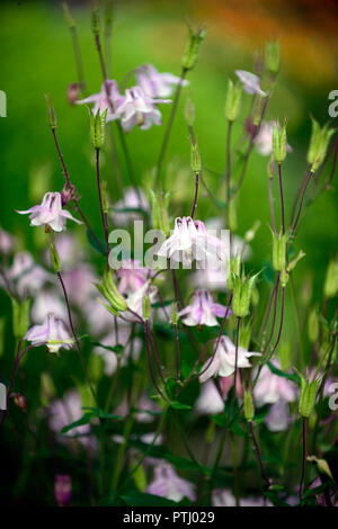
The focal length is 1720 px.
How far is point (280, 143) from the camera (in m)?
1.07
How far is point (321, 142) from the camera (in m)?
1.10
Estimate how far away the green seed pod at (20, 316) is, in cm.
110.3
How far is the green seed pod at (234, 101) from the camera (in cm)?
111.7
